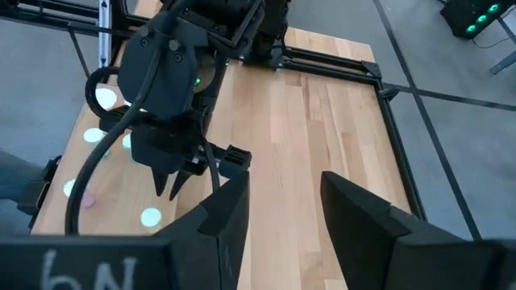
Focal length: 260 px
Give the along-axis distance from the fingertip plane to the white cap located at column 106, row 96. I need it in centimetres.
34.2
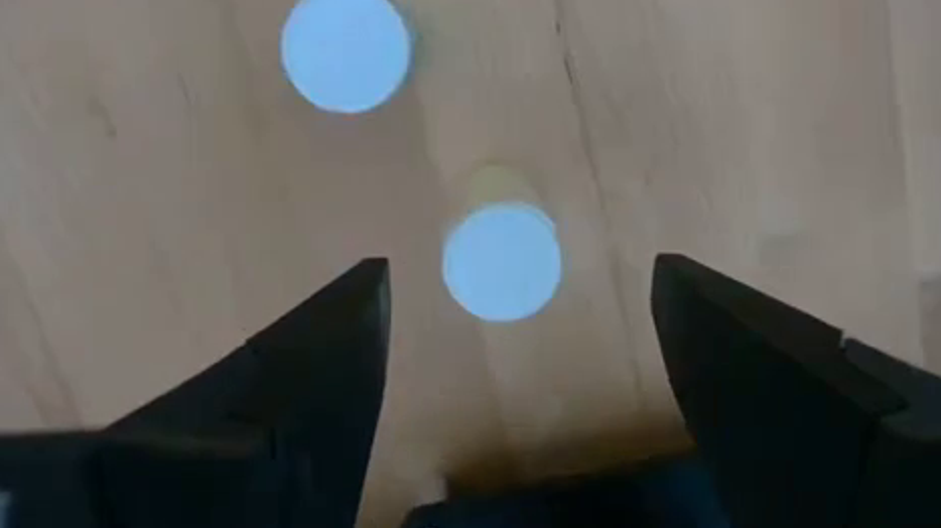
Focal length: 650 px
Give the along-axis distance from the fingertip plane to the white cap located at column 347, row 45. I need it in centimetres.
3.5
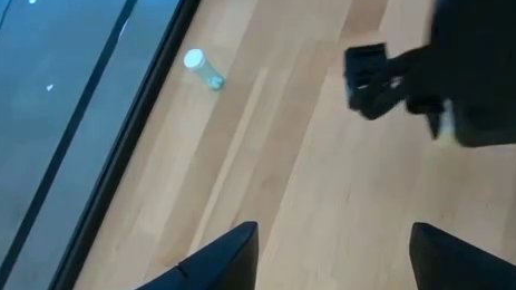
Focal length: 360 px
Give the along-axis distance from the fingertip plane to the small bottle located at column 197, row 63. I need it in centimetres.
37.2
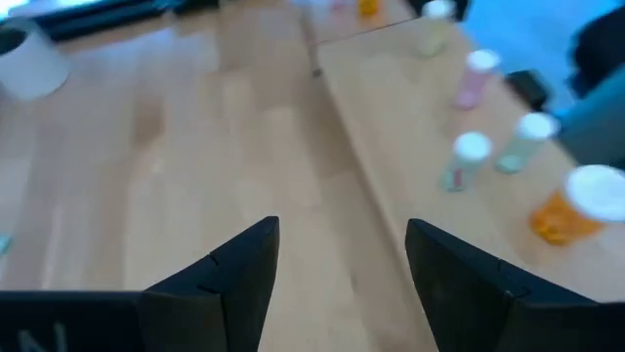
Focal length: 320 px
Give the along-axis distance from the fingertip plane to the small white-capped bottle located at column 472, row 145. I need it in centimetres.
15.7
